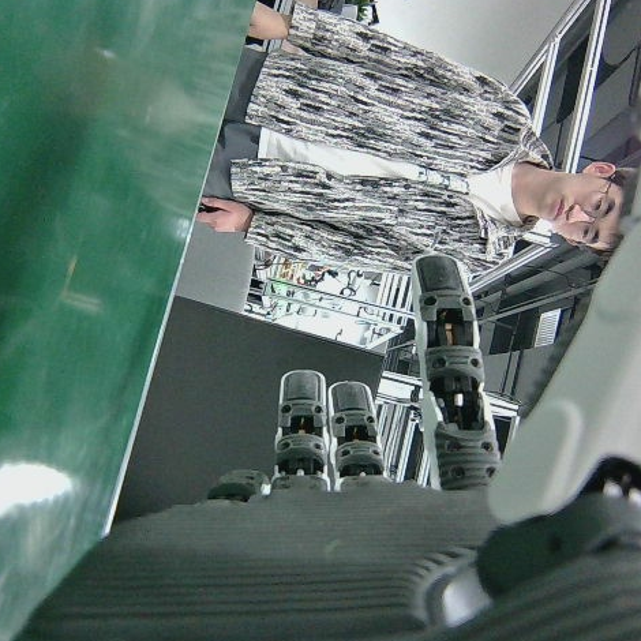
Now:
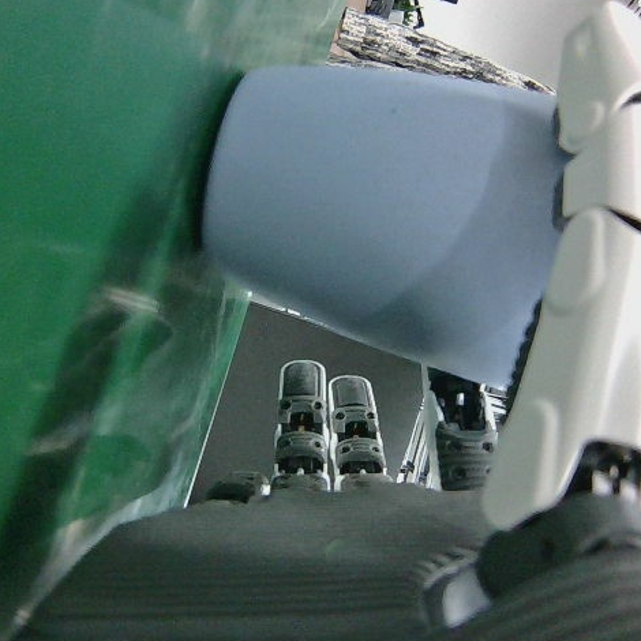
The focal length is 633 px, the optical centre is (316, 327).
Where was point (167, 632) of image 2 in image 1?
on the gripper
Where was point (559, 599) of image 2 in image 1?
on the gripper
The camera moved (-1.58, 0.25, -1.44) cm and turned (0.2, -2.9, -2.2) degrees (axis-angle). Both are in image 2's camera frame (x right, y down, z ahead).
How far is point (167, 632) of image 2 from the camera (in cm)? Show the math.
Same point in image 1: it moves with the camera, so can't triangulate
Depth: about 8.1 cm
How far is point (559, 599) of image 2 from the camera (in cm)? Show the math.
Same point in image 1: it moves with the camera, so can't triangulate
Depth: about 6.8 cm
